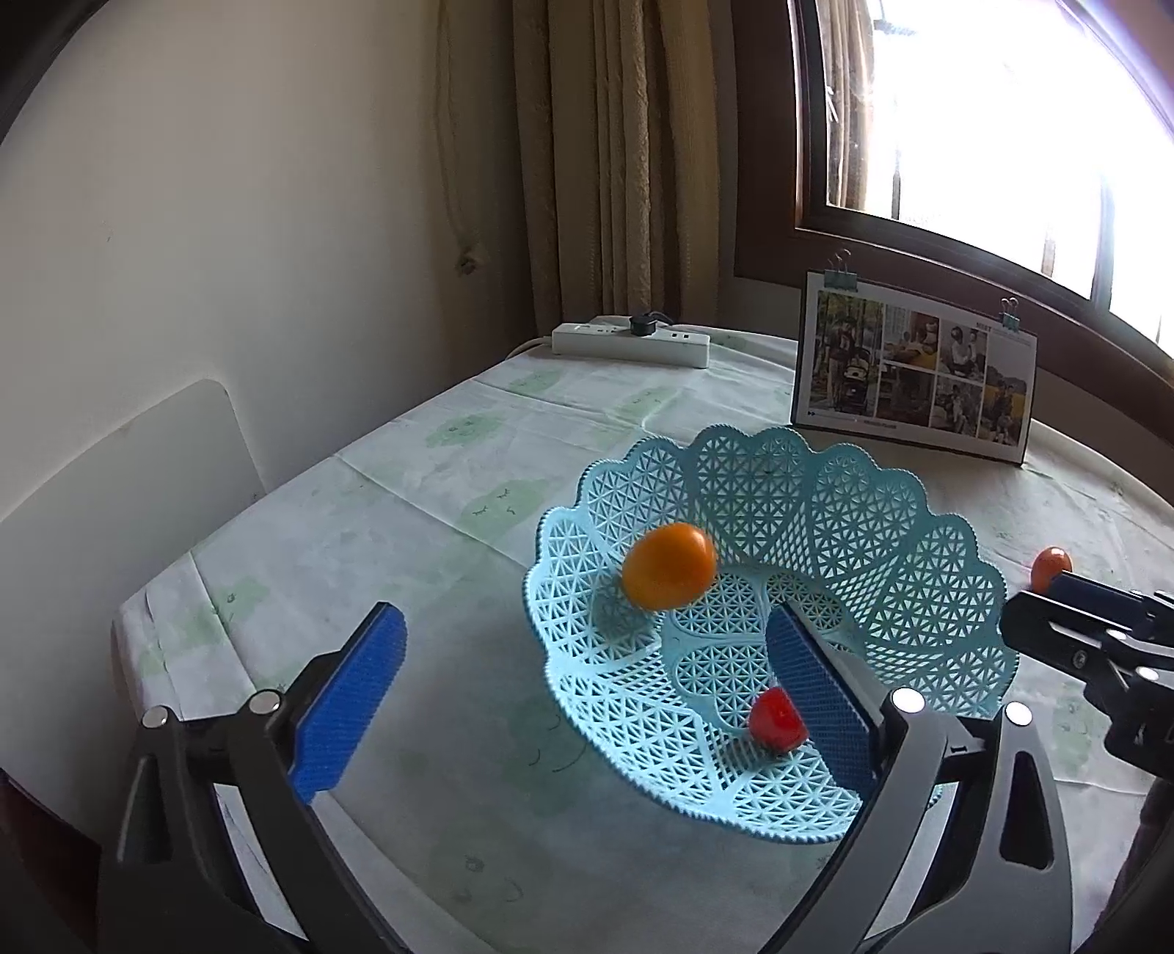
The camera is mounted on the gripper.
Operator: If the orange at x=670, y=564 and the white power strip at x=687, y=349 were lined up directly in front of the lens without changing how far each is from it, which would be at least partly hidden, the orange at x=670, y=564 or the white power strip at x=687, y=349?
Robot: the white power strip
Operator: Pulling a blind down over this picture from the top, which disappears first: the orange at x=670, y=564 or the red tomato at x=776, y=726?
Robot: the orange
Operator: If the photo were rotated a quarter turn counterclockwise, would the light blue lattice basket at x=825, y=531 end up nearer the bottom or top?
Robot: top
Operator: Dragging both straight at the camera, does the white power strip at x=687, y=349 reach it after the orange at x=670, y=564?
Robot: yes
